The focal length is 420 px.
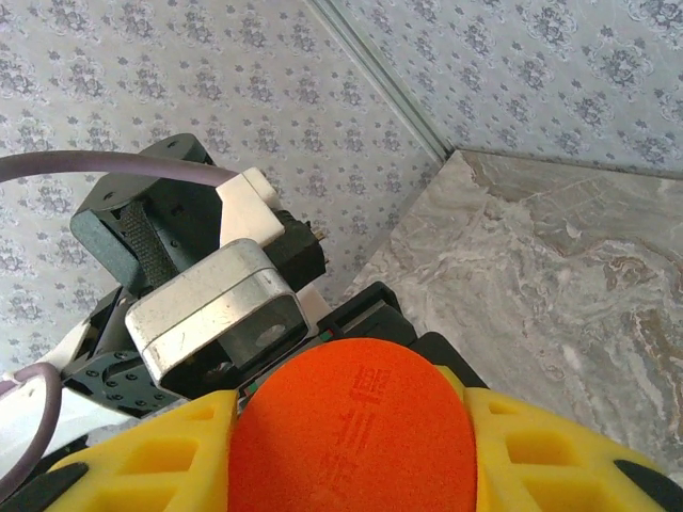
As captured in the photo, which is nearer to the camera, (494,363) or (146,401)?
(146,401)

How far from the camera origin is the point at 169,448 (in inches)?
2.67

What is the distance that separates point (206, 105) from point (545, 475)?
735 mm

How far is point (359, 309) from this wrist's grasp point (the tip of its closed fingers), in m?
0.08

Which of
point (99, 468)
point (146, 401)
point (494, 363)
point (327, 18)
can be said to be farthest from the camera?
point (327, 18)

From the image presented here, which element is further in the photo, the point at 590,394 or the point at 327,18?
the point at 327,18

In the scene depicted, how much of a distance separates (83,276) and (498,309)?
0.65 m

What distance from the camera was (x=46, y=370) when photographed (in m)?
0.25

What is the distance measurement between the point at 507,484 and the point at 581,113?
0.59m

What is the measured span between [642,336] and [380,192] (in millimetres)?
553

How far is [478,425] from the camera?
0.08 metres

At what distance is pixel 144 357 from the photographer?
0.10 metres

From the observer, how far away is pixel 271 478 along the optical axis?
75 millimetres

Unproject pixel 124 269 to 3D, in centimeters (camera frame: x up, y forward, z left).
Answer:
(-0.6, 19.8, 10.4)

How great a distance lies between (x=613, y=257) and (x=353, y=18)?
1.833 feet

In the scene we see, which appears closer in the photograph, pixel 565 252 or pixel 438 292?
pixel 565 252

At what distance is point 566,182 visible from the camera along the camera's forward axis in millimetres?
613

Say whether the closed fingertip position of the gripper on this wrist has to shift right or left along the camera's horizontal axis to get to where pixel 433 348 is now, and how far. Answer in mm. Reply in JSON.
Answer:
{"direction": "right", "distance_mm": 32}

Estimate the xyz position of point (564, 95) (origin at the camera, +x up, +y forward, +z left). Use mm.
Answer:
(208, 532, -285)

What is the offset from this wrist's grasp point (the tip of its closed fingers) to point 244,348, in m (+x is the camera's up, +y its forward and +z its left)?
(0.009, 0.027, 0.029)

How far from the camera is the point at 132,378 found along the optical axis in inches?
8.95

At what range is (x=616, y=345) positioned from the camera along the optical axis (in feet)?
1.46

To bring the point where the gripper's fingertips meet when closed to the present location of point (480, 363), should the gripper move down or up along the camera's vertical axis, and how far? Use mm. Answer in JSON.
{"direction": "down", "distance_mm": 105}

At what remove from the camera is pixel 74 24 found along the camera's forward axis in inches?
23.02

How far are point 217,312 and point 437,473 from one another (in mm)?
64

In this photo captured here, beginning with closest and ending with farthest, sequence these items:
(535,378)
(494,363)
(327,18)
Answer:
(535,378) → (494,363) → (327,18)

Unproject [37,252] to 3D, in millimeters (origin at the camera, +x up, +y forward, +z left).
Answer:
(7, 644, 476)
